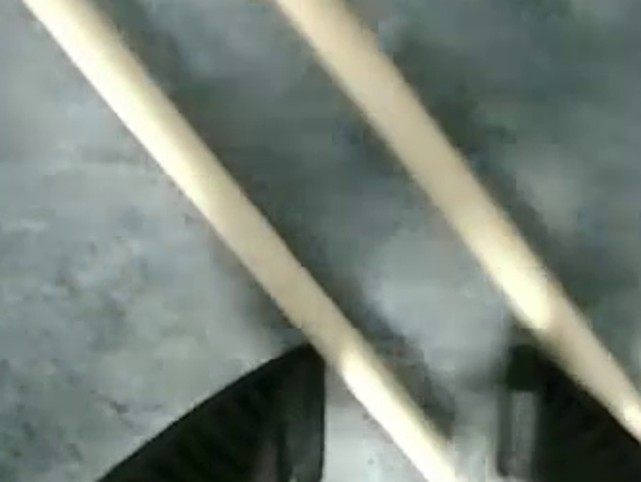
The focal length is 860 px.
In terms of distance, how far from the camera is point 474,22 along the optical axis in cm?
10.0

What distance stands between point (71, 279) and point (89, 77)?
1.10 inches

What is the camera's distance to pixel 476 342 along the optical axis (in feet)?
0.390

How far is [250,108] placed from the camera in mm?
106

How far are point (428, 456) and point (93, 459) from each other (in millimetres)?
49

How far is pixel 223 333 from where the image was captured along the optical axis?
0.120 metres

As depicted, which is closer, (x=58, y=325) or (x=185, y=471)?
(x=185, y=471)

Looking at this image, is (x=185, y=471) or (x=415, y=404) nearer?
(x=185, y=471)

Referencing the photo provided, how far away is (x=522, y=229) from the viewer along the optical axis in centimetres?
11.1

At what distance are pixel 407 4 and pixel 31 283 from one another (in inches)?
2.41

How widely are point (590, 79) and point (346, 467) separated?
0.216ft

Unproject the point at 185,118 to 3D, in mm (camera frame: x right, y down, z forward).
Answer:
(-17, -15, 108)

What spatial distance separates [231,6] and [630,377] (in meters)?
0.074

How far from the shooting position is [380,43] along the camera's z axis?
10.2 centimetres

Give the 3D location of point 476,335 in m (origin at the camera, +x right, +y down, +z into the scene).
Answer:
(0.022, 0.013, 0.118)

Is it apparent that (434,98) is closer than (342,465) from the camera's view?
Yes

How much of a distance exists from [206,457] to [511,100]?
55 millimetres

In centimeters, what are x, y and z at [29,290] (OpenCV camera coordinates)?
(-3.8, 0.7, 11.9)

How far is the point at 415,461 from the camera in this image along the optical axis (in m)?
0.128

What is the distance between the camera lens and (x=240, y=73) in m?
0.105

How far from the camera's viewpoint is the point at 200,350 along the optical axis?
0.398 ft
